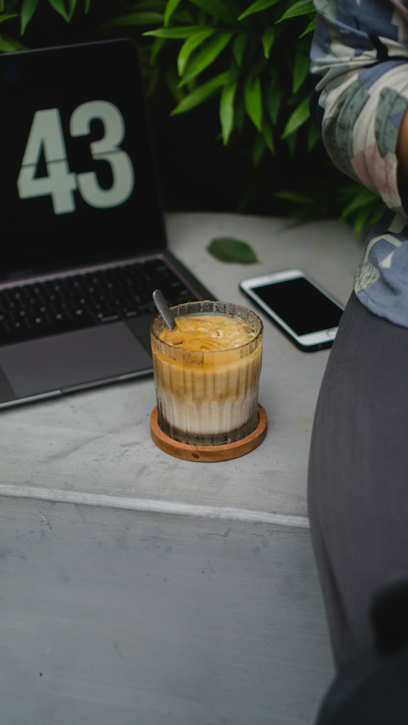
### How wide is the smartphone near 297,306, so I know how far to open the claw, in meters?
0.055

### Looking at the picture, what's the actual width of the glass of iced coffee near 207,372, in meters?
0.081

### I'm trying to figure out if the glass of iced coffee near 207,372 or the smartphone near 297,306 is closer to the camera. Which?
glass of iced coffee

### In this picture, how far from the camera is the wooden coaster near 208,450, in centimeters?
77.8

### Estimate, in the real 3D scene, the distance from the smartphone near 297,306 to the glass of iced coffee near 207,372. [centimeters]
22.5

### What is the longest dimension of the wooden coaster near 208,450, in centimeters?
8.3

